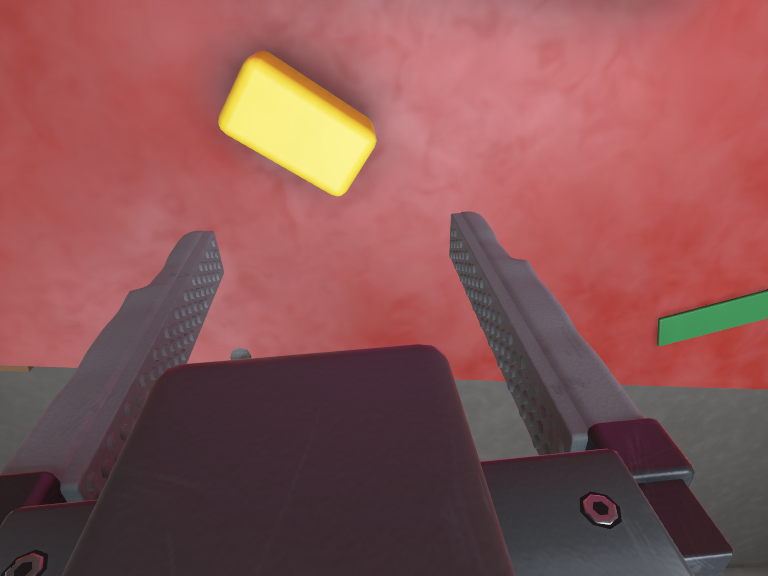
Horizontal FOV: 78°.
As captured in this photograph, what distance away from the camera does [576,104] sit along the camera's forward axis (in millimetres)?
340

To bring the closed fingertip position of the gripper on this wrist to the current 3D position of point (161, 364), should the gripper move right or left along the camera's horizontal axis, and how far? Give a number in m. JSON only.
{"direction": "left", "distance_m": 0.035}

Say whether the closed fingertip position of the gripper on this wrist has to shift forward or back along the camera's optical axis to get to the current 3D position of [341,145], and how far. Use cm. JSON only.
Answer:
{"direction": "forward", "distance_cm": 12.5}

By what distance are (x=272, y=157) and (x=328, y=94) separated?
0.186ft

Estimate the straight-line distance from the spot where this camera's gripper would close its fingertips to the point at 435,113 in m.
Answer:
0.207

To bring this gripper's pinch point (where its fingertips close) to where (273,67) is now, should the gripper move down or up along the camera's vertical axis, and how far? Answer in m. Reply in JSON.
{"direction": "up", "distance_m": 0.111}

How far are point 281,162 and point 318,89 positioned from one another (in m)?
0.052

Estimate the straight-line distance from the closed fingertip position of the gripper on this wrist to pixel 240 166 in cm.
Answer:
21.0

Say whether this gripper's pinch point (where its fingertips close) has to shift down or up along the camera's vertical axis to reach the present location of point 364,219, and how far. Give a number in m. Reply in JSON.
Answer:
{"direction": "up", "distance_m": 0.038}

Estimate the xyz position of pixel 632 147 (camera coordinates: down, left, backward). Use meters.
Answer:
(-0.107, -0.190, -0.360)

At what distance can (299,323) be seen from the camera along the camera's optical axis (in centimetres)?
41.9

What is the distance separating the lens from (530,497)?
0.193ft

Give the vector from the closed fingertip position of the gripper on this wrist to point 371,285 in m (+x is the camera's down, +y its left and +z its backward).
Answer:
(0.014, -0.006, -0.238)

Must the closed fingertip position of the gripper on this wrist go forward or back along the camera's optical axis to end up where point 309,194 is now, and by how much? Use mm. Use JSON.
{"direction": "forward", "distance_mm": 191}

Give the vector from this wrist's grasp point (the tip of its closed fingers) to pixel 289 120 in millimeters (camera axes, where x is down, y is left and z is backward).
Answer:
(-84, 40, -115)

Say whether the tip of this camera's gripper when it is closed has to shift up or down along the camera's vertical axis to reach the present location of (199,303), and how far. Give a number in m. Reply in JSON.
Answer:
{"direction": "down", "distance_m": 0.021}

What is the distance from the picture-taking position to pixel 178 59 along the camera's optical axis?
30.5 centimetres

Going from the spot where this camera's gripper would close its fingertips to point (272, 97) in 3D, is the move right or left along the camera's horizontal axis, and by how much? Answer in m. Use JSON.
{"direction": "left", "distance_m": 0.048}

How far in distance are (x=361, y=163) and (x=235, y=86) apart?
0.280ft

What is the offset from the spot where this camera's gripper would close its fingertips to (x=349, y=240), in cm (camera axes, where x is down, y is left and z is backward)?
(-2.2, 1.1, -21.4)
